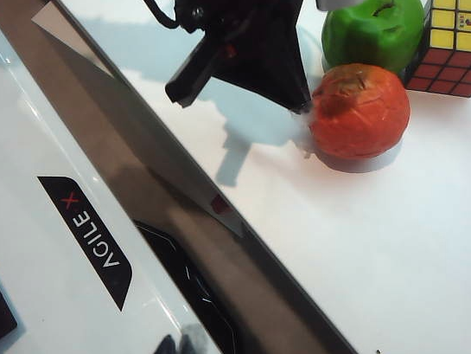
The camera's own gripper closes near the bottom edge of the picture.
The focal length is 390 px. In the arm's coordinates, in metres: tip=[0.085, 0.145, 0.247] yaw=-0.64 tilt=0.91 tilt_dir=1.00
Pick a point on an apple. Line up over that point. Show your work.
Apple: pixel (378, 30)
Where the gripper would land: (250, 337)
Error right in the picture ≈ 0.114 m
Error up in the picture ≈ 0.220 m
Picture right, in the arm's axes = (cos(yaw), sin(yaw)) = (cos(-0.64), sin(-0.64)) = (0.802, -0.597)
Picture up, in the arm's axes = (-sin(yaw), cos(yaw)) = (0.597, 0.802)
Move = error right * picture right + error up * picture up = 0.114 * (0.802, -0.597) + 0.220 * (0.597, 0.802) = (0.223, 0.108) m
Goal = tip + move = (0.085, 0.145) + (0.223, 0.108) = (0.308, 0.253) m
Length of the move = sqrt(0.223^2 + 0.108^2) = 0.248 m
Lined up already (within 0.02 m)? 0.248 >= 0.02, so no
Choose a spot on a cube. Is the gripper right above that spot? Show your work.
Cube: pixel (448, 65)
Where the gripper would land: (250, 337)
Error right in the picture ≈ 0.175 m
Error up in the picture ≈ 0.209 m
Picture right, in the arm's axes = (cos(yaw), sin(yaw)) = (cos(-0.64), sin(-0.64)) = (0.802, -0.597)
Picture up, in the arm's axes = (-sin(yaw), cos(yaw)) = (0.597, 0.802)
Move = error right * picture right + error up * picture up = 0.175 * (0.802, -0.597) + 0.209 * (0.597, 0.802) = (0.265, 0.063) m
Goal = tip + move = (0.085, 0.145) + (0.265, 0.063) = (0.350, 0.208) m
Length of the move = sqrt(0.265^2 + 0.063^2) = 0.272 m
Lined up (within 0.02 m)? 0.272 >= 0.02, so no
